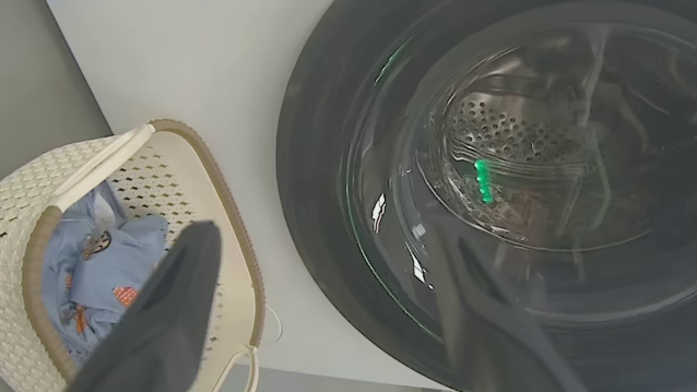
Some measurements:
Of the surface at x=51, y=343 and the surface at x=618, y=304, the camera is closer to the surface at x=51, y=343.
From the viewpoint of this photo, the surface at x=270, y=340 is 67.1 cm away.
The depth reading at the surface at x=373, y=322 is 52.9 cm.
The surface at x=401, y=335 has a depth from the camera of 53.2 cm.
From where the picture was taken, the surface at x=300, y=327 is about 63.8 cm away.
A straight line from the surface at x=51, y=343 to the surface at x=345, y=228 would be 22.9 cm long.
